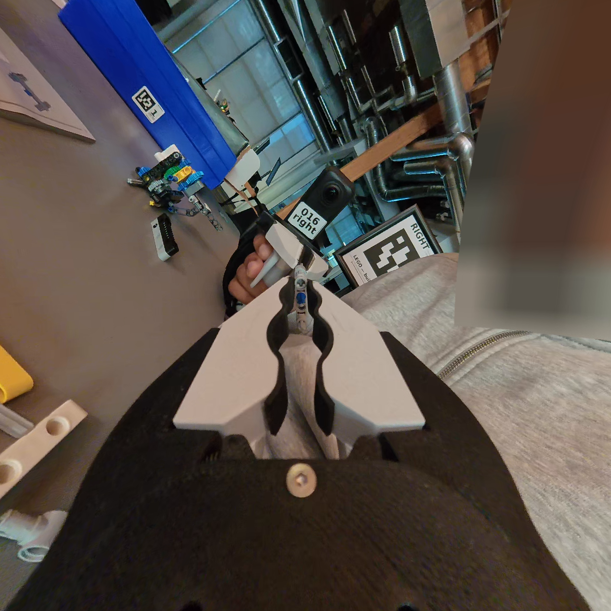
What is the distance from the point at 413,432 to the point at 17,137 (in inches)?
9.95

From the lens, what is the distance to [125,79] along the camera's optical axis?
1.317 feet

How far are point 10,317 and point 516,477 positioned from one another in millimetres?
255

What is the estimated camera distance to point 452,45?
2035mm

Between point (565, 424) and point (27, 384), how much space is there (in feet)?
0.876

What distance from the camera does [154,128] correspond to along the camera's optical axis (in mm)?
437

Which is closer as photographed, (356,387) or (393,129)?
(356,387)

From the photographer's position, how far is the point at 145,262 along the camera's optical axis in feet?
0.648

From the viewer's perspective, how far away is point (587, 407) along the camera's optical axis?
16.3 cm

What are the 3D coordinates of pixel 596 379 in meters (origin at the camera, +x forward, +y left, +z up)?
(0.175, -0.199, -0.050)

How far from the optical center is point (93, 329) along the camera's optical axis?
123 mm

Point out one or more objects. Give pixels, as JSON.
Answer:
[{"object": "slim light-grey lego liftarm", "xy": [300, 302]}]

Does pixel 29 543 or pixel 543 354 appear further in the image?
pixel 543 354

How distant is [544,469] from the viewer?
14.6 cm

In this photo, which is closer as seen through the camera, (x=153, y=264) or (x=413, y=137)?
(x=153, y=264)

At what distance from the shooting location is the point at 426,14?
1943mm

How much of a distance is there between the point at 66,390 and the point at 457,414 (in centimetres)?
13.4

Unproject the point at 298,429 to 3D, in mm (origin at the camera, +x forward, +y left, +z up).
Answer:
(202, 6, -98)
